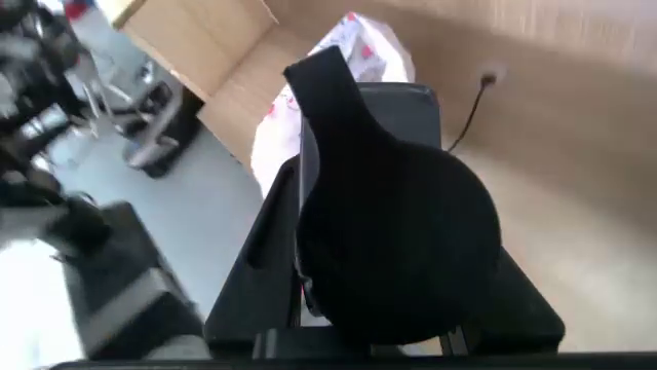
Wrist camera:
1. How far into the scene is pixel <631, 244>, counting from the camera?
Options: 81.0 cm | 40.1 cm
40.1 cm
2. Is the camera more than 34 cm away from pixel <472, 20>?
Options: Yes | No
Yes
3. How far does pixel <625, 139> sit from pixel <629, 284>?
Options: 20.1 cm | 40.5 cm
20.1 cm
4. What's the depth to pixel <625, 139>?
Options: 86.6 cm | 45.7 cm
45.7 cm
